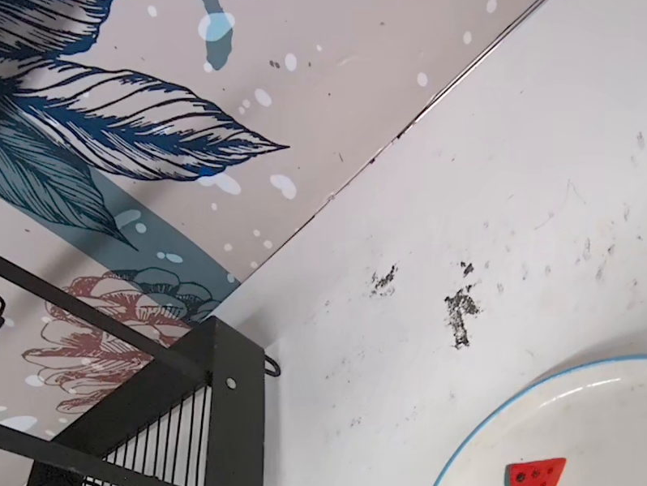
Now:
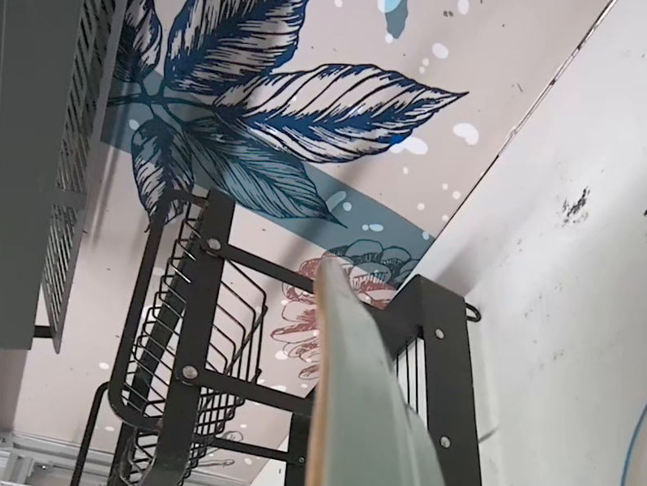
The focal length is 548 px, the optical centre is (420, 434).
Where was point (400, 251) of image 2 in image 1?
[199, 289]
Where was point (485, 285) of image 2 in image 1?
[288, 340]
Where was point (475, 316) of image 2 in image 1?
[274, 371]
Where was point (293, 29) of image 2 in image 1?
[92, 20]
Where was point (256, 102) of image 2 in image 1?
[34, 84]
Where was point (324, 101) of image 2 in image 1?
[124, 108]
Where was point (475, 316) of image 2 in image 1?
[274, 370]
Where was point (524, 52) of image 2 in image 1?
[348, 125]
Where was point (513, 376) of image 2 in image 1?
[307, 439]
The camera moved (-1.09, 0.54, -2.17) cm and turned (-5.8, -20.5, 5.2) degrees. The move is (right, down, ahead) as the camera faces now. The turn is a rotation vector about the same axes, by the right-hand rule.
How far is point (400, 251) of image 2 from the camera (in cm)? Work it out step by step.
Same point in image 1: (199, 289)
Lens distortion: small, but non-square pixels can throw off triangulation
Estimated depth ≈ 67.5 cm
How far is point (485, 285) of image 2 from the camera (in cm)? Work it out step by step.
Same point in image 1: (288, 340)
Lens distortion: small, but non-square pixels can throw off triangulation
Estimated depth ≈ 51.4 cm
